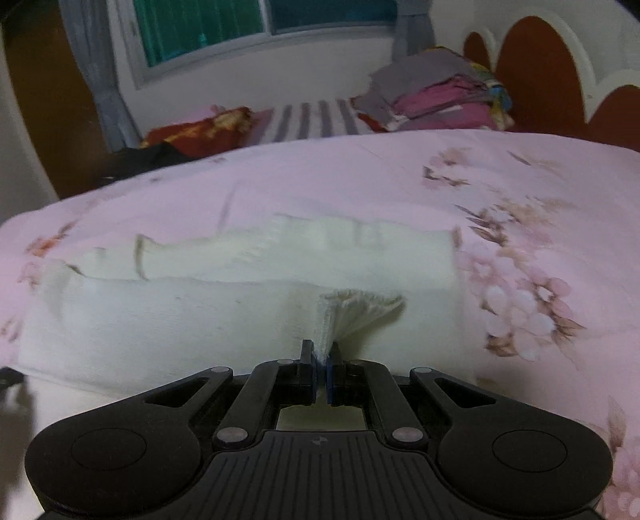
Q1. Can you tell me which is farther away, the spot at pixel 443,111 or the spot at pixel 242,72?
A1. spot at pixel 242,72

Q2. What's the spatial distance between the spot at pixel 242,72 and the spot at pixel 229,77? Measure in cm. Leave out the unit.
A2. 8.1

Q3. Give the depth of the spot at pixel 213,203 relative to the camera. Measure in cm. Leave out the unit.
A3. 30.2

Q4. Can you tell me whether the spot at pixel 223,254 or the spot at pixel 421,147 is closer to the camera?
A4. spot at pixel 223,254

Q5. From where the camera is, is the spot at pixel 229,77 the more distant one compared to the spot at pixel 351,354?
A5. Yes

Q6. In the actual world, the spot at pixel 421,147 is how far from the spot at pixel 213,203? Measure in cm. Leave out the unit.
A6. 26.1

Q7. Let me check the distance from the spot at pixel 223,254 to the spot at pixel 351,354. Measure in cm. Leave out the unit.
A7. 14.7

